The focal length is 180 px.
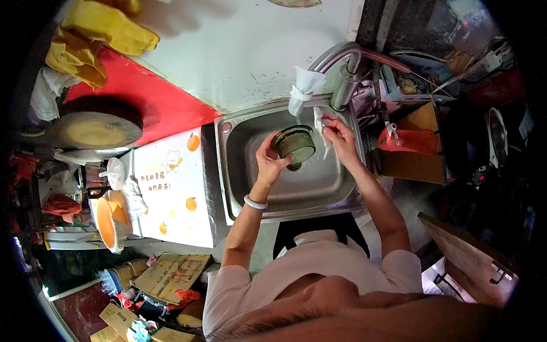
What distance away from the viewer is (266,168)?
39.9cm

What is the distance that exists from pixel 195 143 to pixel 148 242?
67.73 inches

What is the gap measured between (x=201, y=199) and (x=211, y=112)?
1.076ft

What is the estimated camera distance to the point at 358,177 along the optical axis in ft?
1.165

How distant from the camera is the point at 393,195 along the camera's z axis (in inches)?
42.87

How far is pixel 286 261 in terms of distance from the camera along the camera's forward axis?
1.018ft

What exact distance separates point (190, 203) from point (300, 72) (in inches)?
24.67

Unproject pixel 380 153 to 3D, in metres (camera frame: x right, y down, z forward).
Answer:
(0.785, -0.129, 1.096)

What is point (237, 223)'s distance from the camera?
41.0cm

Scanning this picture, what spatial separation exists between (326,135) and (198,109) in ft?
1.356

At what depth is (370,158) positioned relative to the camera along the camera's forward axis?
1.173 meters

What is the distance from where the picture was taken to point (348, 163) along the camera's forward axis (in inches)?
14.01

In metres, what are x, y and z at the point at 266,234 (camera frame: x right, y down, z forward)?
(-0.046, 0.496, 1.304)

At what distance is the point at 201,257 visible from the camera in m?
1.383

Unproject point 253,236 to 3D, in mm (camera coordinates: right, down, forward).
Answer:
(-47, 164, 415)

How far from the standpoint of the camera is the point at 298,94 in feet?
0.766
